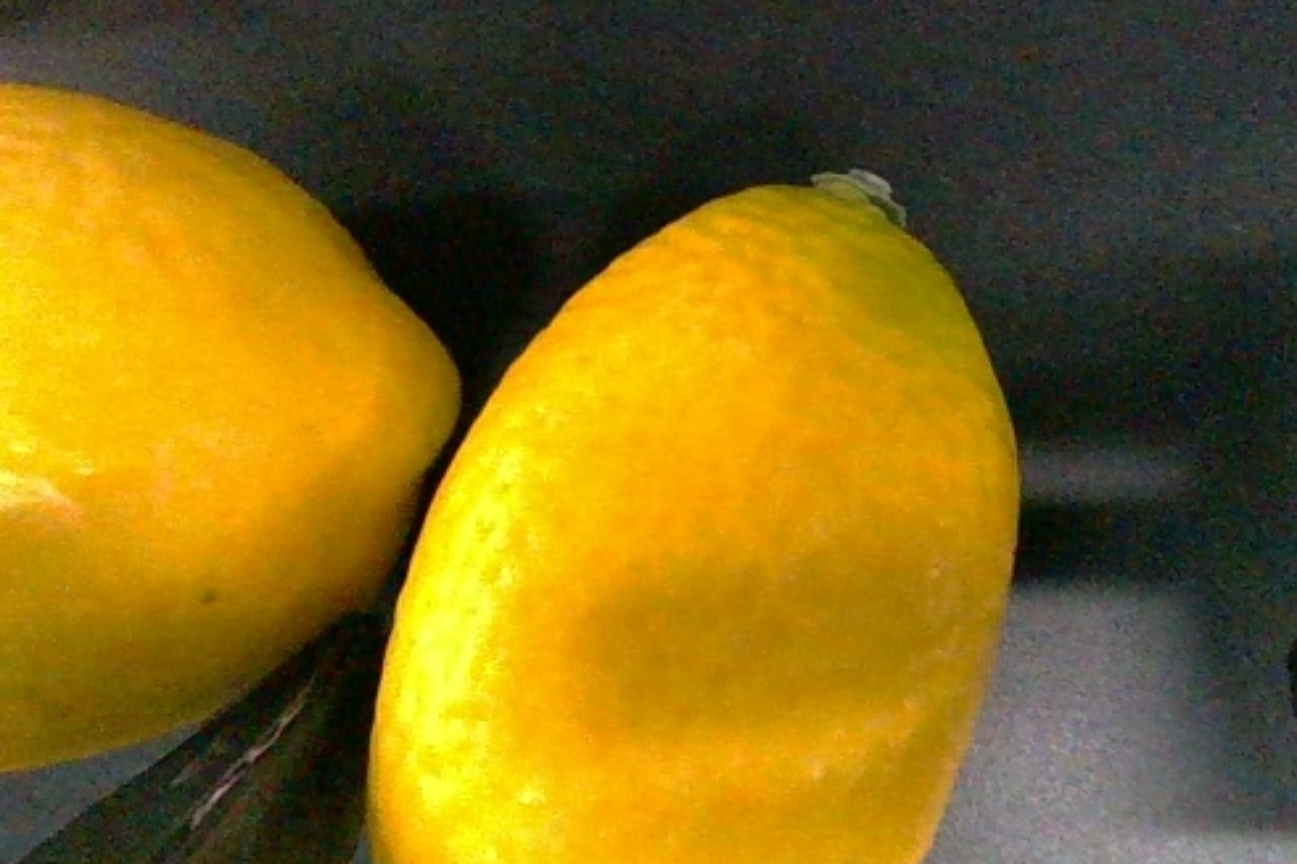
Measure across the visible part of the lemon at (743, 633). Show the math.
True size ≈ 4.6 cm
Edges: (426, 527), (977, 711)
Size in pixels = √((977 - 426)² + (711 - 527)²) = 581 px
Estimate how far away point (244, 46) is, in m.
0.136
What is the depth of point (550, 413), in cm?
7.9
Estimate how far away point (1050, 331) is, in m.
0.128
